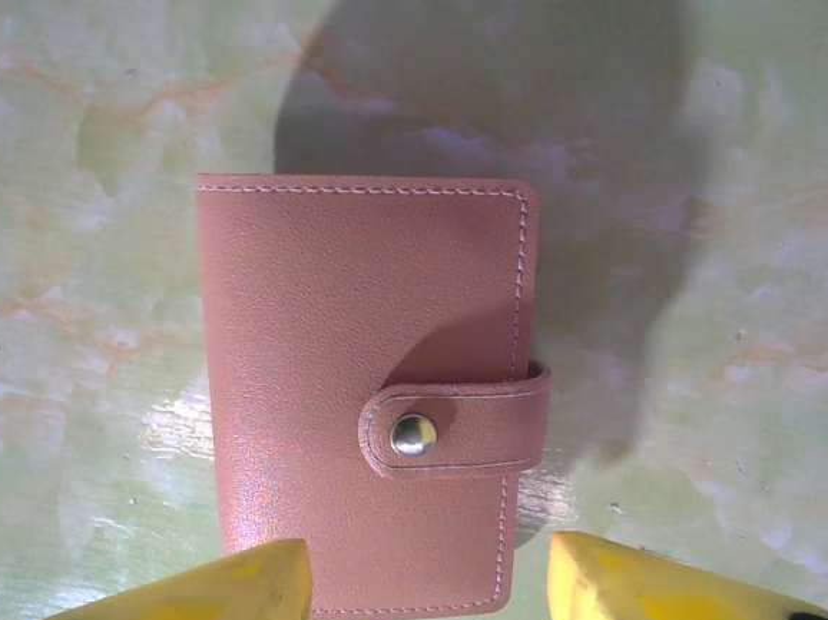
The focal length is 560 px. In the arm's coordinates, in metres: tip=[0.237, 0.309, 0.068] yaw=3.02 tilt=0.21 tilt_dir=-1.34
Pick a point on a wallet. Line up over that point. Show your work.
Wallet: pixel (366, 387)
Spot straight below the gripper: (438, 477)
Gap right in the picture: about -0.016 m
Gap up in the picture: about 0.020 m
Picture right, in the arm's axes = (cos(yaw), sin(yaw)) = (cos(3.02), sin(3.02)) = (-0.993, 0.121)
Picture up, in the arm's axes = (-sin(yaw), cos(yaw)) = (-0.121, -0.993)
Move = gap right * picture right + gap up * picture up = -0.016 * (-0.993, 0.121) + 0.020 * (-0.121, -0.993) = (0.013, -0.022) m
Target = tip + move = (0.237, 0.309) + (0.013, -0.022) = (0.250, 0.287) m
Distance to move = sqrt(0.013^2 + (-0.022)^2) = 0.026 m
Already lined up (within 0.02 m)? 0.026 >= 0.02, so no
